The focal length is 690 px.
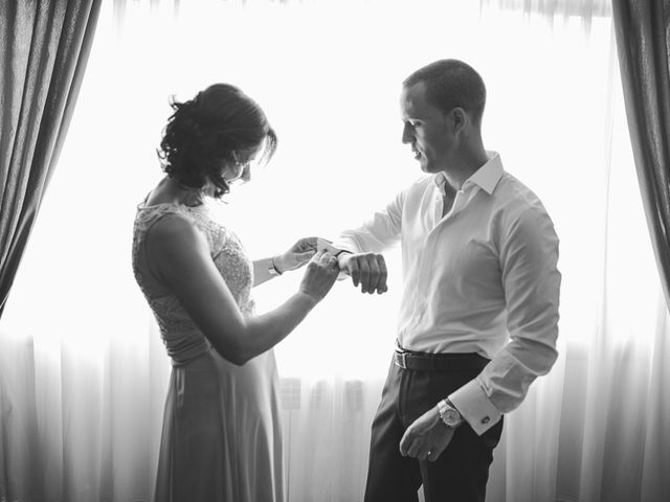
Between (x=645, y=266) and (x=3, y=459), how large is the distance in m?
2.78

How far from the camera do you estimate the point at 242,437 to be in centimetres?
173

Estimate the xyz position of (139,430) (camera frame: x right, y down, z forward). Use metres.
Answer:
(-0.80, 0.73, 2.83)

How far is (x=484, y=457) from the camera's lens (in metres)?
1.83

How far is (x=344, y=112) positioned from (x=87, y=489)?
1871mm

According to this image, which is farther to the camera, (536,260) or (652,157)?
(652,157)

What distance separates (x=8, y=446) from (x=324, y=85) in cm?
193

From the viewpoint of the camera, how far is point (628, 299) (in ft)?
9.64

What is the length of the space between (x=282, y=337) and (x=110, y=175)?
4.55 feet

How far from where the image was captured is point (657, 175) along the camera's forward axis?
9.04ft

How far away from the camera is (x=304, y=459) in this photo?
9.40 ft

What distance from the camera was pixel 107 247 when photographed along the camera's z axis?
2746mm

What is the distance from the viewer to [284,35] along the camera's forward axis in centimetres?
270

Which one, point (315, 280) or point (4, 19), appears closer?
point (315, 280)

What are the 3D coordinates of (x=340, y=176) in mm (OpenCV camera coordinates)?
(23, -297, 2746)

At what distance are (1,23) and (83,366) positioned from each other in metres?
1.35

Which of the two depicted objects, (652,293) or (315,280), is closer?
(315,280)

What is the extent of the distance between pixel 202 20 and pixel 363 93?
2.23 ft

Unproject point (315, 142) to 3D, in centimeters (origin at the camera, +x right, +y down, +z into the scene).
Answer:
(-8, -43, 274)

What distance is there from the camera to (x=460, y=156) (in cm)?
191

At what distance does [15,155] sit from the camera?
2584 mm
